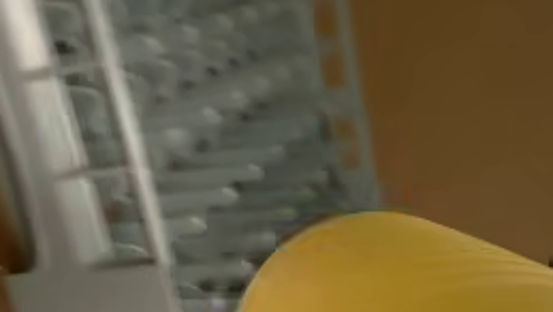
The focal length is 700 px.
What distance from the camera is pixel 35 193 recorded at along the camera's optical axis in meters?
0.346

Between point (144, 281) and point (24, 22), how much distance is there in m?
0.137

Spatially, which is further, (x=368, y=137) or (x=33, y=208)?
(x=368, y=137)

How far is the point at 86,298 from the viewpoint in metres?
0.355

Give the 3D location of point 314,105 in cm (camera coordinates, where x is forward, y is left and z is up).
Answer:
(65.8, -3.3, 4.5)

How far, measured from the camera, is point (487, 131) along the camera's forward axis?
76.4cm

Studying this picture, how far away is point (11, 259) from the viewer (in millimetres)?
374

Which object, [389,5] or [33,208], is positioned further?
[389,5]

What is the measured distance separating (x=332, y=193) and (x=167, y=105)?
10.49 inches

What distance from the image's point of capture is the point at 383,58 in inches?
30.52

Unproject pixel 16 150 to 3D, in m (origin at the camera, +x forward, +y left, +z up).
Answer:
(0.341, 0.132, 0.003)

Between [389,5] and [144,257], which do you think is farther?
[389,5]

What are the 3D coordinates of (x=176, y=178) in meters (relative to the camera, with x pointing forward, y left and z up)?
(0.424, 0.062, -0.014)

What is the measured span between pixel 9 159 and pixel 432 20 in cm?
51.9

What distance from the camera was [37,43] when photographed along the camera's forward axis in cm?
32.4

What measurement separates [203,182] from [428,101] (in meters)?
0.389

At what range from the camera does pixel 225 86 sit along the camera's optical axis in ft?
1.632

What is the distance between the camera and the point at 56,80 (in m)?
0.328

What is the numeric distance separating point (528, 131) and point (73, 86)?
0.552m

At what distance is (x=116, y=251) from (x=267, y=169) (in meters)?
0.194

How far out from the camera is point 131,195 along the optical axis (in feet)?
1.106
